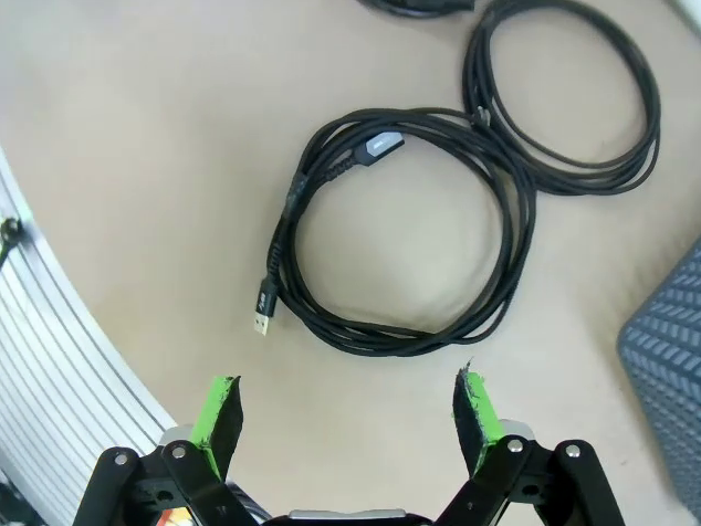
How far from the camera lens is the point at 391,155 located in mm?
258

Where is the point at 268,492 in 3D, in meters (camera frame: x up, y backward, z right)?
(-0.186, -0.284, -0.067)

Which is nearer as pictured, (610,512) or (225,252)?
(610,512)

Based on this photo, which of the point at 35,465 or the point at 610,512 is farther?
the point at 35,465

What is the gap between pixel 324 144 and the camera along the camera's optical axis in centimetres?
25.4

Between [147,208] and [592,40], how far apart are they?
0.369m

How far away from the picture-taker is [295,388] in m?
0.274

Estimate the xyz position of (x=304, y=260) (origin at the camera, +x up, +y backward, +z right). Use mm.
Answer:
(2, -266, -31)

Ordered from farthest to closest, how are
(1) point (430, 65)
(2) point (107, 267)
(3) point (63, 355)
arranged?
(3) point (63, 355) > (2) point (107, 267) > (1) point (430, 65)

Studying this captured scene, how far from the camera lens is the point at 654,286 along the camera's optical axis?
0.256m

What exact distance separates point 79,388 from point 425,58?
1.842 feet

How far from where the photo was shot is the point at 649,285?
25.6 cm

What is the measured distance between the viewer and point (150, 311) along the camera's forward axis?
27.5 centimetres

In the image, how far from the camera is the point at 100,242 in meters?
0.272

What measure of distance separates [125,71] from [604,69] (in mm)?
380

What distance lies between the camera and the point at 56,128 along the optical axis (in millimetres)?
266

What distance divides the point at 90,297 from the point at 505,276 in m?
0.314

